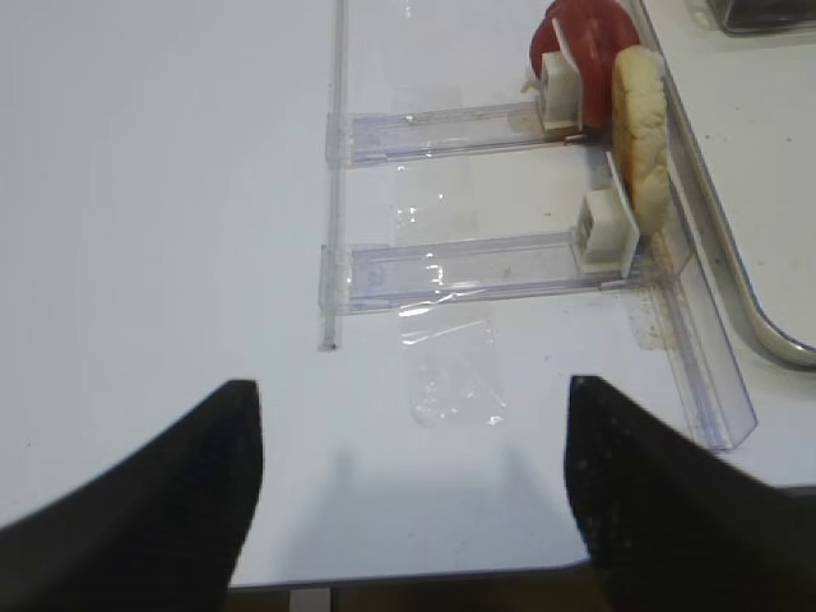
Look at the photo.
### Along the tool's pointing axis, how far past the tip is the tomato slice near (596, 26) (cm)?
24.8

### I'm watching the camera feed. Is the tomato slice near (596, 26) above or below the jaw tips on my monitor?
above

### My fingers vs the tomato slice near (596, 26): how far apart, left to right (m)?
right: 0.098

